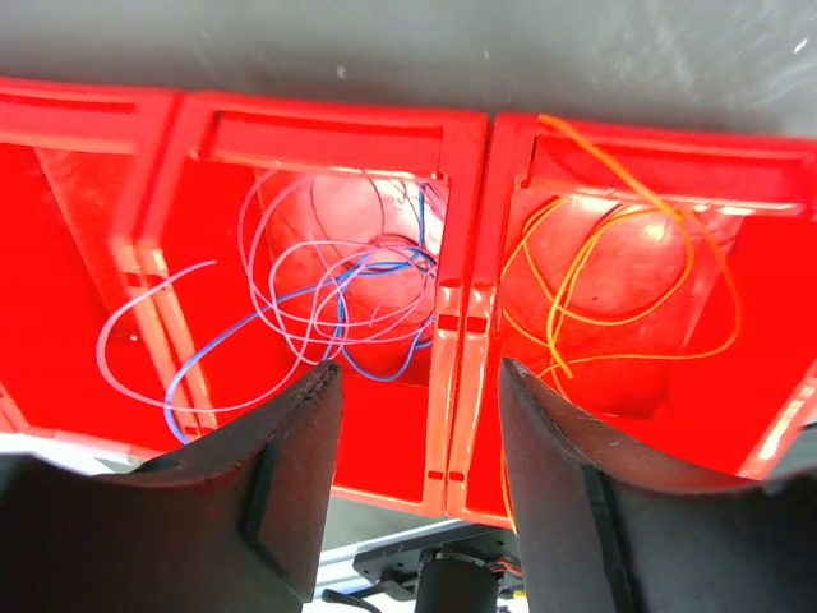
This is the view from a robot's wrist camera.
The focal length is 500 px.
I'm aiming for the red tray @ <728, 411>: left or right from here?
right
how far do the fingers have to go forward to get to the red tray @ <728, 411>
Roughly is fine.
2 cm
